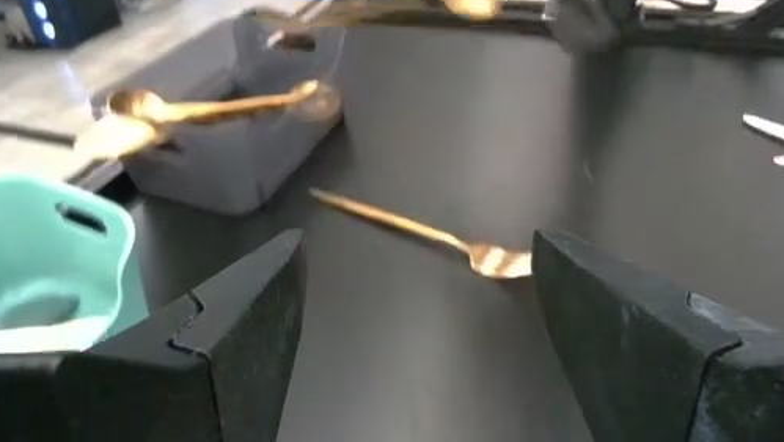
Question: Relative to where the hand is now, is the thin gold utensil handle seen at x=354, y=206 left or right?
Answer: left

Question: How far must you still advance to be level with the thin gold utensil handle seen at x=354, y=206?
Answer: 251 mm

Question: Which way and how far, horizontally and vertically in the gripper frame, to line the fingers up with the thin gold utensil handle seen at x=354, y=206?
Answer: left by 26 mm, down by 105 mm

